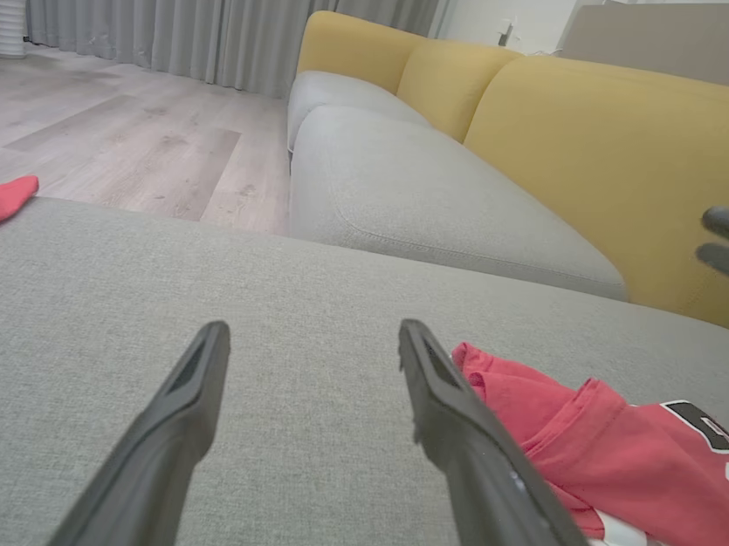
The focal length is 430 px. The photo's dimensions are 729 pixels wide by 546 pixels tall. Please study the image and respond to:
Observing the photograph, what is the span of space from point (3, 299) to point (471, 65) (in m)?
1.831

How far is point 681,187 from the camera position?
80.1 cm

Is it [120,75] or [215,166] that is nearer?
[215,166]

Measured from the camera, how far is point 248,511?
188 mm

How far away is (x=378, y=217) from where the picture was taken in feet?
2.249

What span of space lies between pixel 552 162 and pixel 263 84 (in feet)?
9.594

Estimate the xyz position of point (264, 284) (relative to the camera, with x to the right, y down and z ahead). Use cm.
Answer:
(-8.4, 1.0, 35.0)

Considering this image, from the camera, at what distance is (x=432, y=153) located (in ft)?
3.745

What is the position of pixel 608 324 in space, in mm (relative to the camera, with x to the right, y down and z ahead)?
(259, 56, 483)

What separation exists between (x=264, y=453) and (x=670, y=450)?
0.706 feet

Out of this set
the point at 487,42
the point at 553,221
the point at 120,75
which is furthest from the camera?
the point at 120,75

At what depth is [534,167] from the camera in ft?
4.023

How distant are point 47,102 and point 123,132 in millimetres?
487

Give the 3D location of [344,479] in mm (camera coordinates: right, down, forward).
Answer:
(-10, 109, 218)

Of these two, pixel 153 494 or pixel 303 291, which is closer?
pixel 153 494

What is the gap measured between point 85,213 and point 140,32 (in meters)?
3.562

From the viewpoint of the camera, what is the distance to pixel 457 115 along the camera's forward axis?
1.761 meters

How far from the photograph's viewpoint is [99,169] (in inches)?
54.30

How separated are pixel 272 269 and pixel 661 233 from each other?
74.5 cm

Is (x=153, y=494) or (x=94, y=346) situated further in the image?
(x=94, y=346)

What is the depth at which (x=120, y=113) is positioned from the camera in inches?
78.90

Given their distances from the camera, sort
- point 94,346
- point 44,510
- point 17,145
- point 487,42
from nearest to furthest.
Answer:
point 44,510 → point 94,346 → point 17,145 → point 487,42

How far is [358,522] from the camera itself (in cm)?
20.1
